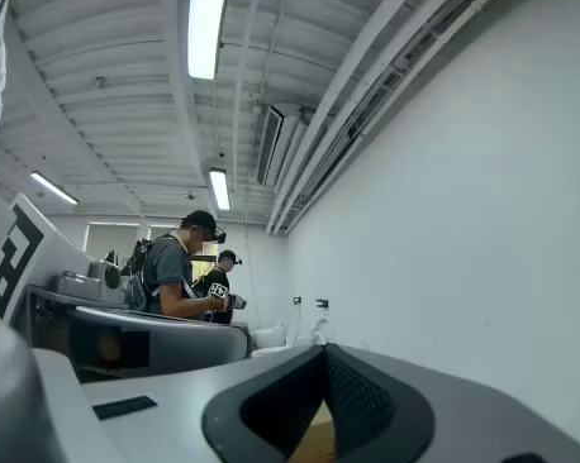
Find the depth of the spot at (374,219). (Unit: feet) Roughly is fine.
=> I'd say 4ft.
How far away does the spot at (266,171) sit from the point where this was shot? (Unit: feet) Roughly is fine.
=> That's 7ft.
depth from camera for the spot at (184,113)
(Unit: feet) Roughly is fine.
=> I'd estimate 5ft.
What is the distance between the spot at (184,113) and the spot at (374,219), measured point to point? (Unit: feet) Roughly is fine.
=> 6ft or so.
Answer this for the image: the spot at (271,187) closer to the camera than the spot at (452,99)? Yes or no?
=> no
Please report the distance between the lens and the spot at (460,259). (Unit: feet) Roughly is fine.
=> The spot at (460,259) sits about 2ft away.
How far is the spot at (405,200) from me, looking through this camera? (Unit: feet) Roughly is fine.
=> Estimated at 3ft.
How far is the spot at (460,259) away from the spot at (452,99)? (Unit: feet) Roughly is fine.
=> The distance is about 3ft.
